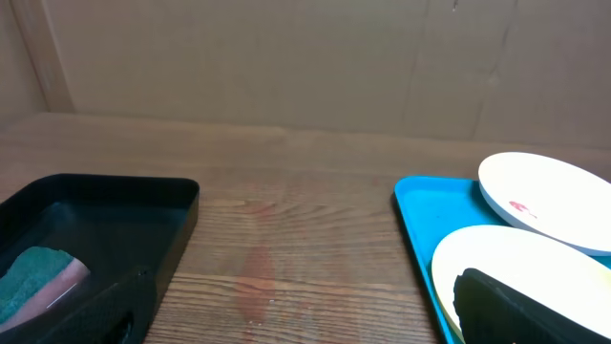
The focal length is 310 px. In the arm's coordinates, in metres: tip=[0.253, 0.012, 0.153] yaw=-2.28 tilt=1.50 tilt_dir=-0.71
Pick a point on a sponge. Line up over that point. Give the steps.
Sponge: at (45, 272)
Where the gripper would land: below the picture
Error right in the picture ≈ -0.208 m
Error up in the picture ≈ 0.112 m
Picture right, in the arm's axes = (cos(yaw), sin(yaw)) = (cos(-2.28), sin(-2.28)) = (-0.651, -0.759)
Picture up, in the arm's axes = (-sin(yaw), cos(yaw)) = (0.759, -0.651)
Move = error right × picture right + error up × picture up = -0.208 × (-0.651, -0.759) + 0.112 × (0.759, -0.651) = (0.220, 0.085) m
Goal = tip + move = (0.253, 0.012) + (0.220, 0.085) = (0.473, 0.097) m
Length of the move = √(0.220² + 0.085²) = 0.236 m
Lined up to begin with (within 0.02 m)? 0.236 ≥ 0.02, so no
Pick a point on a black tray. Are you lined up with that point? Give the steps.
Black tray: at (119, 220)
Where the gripper would land: below the picture
Error right in the picture ≈ -0.204 m
Error up in the picture ≈ 0.211 m
Picture right, in the arm's axes = (cos(yaw), sin(yaw)) = (cos(-2.28), sin(-2.28)) = (-0.651, -0.759)
Picture up, in the arm's axes = (-sin(yaw), cos(yaw)) = (0.759, -0.651)
Move = error right × picture right + error up × picture up = -0.204 × (-0.651, -0.759) + 0.211 × (0.759, -0.651) = (0.293, 0.017) m
Goal = tip + move = (0.253, 0.012) + (0.293, 0.017) = (0.546, 0.029) m
Length of the move = √(0.293² + 0.017²) = 0.293 m
Lined up (within 0.02 m)? 0.293 ≥ 0.02, so no
